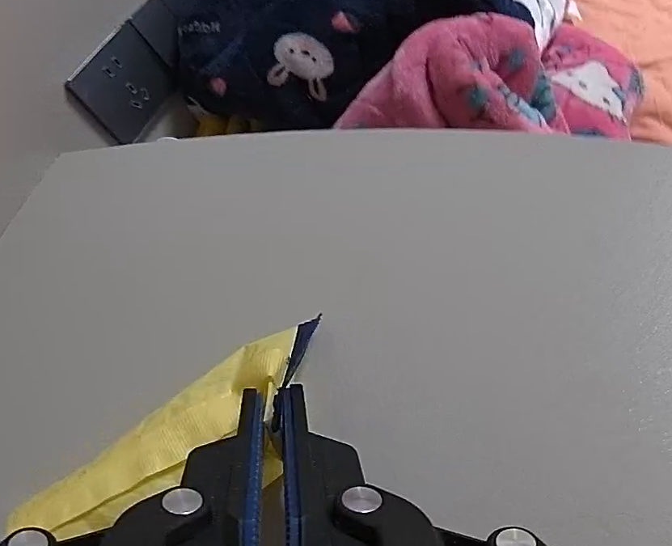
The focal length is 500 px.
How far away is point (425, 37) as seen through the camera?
25.9 cm

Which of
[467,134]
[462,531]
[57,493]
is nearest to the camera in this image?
[462,531]

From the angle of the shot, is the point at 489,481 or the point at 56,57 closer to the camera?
the point at 489,481

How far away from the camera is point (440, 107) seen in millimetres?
253

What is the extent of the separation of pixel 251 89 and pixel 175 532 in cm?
33.9

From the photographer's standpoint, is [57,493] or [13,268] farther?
[13,268]

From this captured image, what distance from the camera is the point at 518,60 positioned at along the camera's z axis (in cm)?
26.1

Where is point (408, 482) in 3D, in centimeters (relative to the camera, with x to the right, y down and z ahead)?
(1.9, 5.2, 11.6)

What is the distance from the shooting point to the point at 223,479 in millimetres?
87

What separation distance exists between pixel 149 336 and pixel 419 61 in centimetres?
20.1

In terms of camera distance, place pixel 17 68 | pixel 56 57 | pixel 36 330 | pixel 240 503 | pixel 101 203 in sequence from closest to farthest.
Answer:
1. pixel 240 503
2. pixel 36 330
3. pixel 101 203
4. pixel 17 68
5. pixel 56 57

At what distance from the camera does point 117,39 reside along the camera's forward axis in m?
0.371

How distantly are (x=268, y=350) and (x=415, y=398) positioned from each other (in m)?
0.044

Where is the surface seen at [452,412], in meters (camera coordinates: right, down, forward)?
(0.031, 0.035, 0.122)

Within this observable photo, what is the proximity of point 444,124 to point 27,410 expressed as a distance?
0.833 feet

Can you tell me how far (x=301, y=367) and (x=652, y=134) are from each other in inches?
20.06

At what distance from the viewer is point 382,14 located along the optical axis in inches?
11.90

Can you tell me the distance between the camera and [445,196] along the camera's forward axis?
0.163 m

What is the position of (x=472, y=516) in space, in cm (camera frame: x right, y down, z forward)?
(3.4, 5.7, 10.5)

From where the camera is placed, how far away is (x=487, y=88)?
0.234 metres

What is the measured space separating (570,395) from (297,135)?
160mm

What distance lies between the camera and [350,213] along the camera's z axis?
176mm
